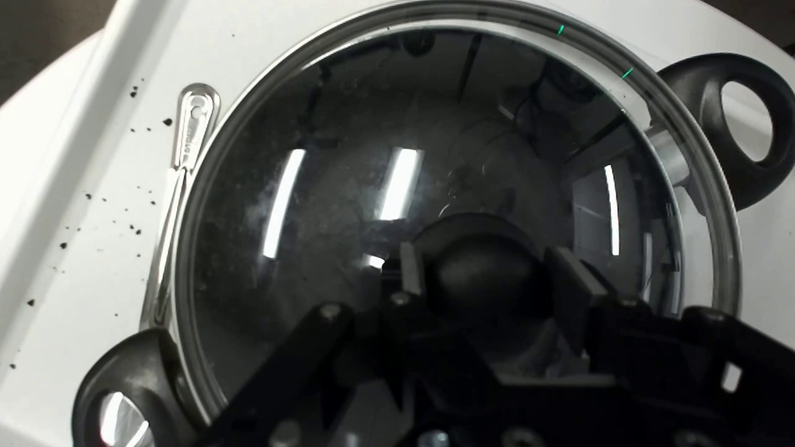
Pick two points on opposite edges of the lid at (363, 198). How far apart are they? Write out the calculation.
Real size: about 24.3 cm
Endpoints: (176, 236), (699, 131)
Size in pixels = sqrt((699 - 176)^2 + (236 - 131)^2) = 533 px
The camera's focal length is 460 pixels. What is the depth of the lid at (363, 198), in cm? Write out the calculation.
Depth = focal length * real size / size in pixels = 460 * 24.3 / 533 = 21.0 cm
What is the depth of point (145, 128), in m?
0.338
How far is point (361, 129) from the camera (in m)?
0.217
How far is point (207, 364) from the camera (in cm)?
20.8
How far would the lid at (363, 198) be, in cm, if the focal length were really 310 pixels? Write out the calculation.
Depth = focal length * real size / size in pixels = 310 * 24.3 / 533 = 14.1 cm
